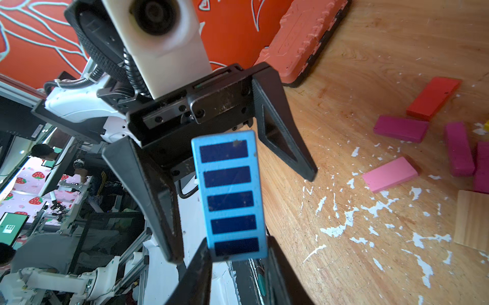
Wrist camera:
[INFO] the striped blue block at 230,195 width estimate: 2.9 centimetres.
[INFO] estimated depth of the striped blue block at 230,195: 8.3 centimetres.
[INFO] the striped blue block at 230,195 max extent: 5.9 centimetres.
